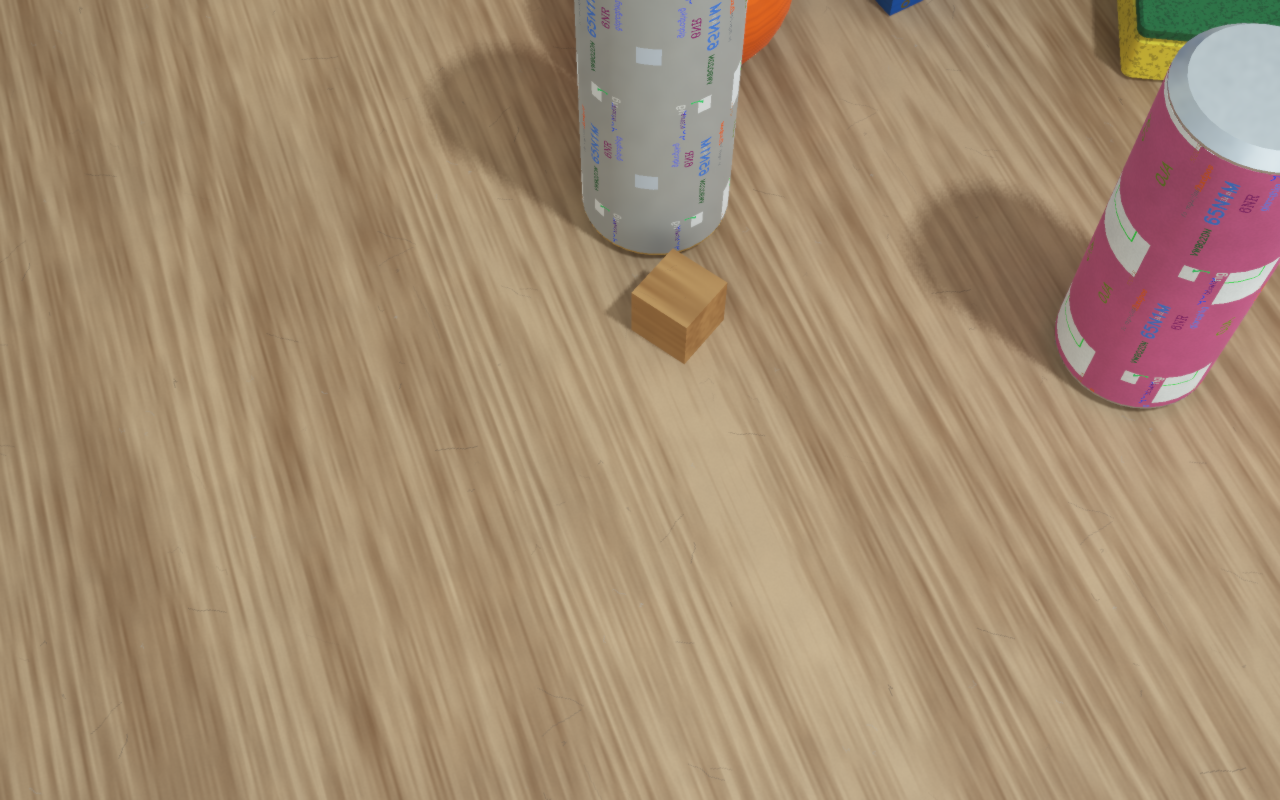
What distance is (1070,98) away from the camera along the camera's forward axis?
57.9cm

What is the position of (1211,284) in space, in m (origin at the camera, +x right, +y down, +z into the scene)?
(0.167, -0.034, 0.442)

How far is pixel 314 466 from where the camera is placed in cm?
49.8

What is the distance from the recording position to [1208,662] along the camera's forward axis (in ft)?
1.530

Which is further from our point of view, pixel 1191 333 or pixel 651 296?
pixel 651 296

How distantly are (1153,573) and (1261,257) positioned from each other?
0.109m

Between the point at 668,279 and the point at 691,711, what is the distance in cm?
14.4

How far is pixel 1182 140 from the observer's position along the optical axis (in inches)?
16.06

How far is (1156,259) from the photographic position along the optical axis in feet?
1.455

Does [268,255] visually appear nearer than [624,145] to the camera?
No

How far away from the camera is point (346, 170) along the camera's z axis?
55.9 cm

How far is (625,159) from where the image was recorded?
1.617 feet

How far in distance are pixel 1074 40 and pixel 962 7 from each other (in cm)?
4.6

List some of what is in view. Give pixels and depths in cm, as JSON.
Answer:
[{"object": "can", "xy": [1183, 227], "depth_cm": 42.7}]

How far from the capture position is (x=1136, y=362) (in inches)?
19.07

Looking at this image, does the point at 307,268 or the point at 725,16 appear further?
the point at 307,268

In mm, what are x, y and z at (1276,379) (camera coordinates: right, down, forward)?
(218, -7, 517)

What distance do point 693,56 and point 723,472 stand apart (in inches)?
5.33
